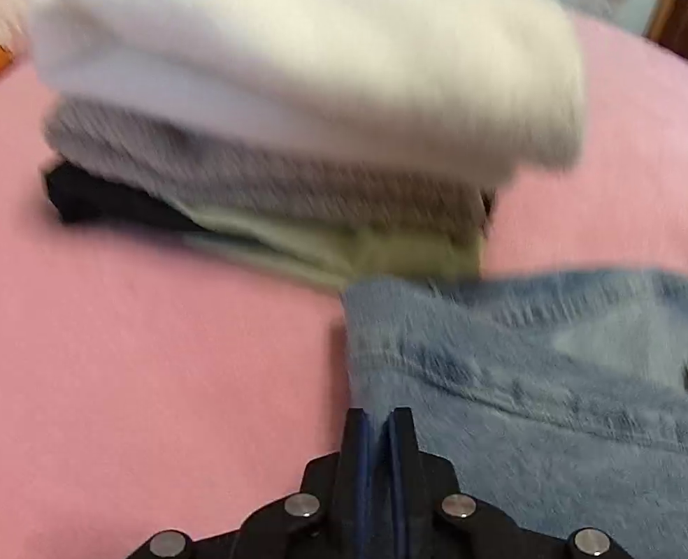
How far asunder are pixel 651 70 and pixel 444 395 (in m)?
0.860

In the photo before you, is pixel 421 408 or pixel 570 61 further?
pixel 421 408

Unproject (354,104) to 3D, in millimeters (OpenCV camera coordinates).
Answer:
(3, -53, 123)

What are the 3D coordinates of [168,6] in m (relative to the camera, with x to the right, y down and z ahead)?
(-0.057, -0.089, 0.111)

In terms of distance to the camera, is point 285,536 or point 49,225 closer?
point 285,536

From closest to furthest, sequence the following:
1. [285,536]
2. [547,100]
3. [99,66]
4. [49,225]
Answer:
[285,536], [547,100], [99,66], [49,225]

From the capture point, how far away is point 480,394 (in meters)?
0.155

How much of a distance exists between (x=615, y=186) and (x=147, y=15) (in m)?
0.327

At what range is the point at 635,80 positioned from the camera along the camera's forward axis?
519 mm

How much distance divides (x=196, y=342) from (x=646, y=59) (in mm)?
1024

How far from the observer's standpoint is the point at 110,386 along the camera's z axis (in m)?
0.149

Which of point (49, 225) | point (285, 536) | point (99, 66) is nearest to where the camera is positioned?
point (285, 536)

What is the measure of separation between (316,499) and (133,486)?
9.0 cm

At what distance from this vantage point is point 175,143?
16.5 centimetres

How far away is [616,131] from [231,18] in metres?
0.398

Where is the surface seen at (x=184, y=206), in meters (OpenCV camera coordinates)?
(-0.070, -0.033, 0.179)

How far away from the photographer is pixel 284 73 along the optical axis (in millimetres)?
121

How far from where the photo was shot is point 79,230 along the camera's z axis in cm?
19.9

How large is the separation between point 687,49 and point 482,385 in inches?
112.55

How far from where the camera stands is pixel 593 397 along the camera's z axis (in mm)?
158

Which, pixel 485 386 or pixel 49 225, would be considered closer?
pixel 485 386

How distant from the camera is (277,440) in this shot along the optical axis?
14.5 cm

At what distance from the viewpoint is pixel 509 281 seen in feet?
0.655
